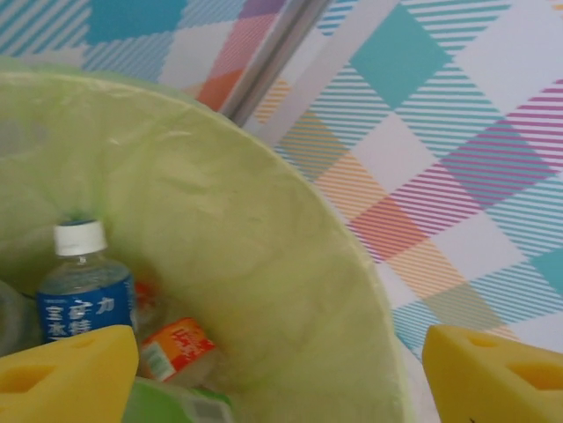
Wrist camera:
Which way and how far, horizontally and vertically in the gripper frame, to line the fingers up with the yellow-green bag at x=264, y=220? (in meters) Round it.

0.01 meters left, 0.04 meters down

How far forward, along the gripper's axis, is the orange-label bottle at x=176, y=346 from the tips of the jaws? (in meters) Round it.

0.15 meters

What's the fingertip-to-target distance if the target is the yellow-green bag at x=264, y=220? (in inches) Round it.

6 inches

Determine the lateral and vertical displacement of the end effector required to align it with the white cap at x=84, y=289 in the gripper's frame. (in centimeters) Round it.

13 centimeters left, 7 centimeters down

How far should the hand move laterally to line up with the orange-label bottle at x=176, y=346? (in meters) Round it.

0.09 meters left

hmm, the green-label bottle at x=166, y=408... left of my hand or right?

left

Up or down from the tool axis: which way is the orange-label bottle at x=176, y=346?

down

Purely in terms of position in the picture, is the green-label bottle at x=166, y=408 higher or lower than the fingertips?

lower

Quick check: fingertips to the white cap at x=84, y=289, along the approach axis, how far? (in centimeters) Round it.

12 centimeters

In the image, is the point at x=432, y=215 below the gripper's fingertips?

no

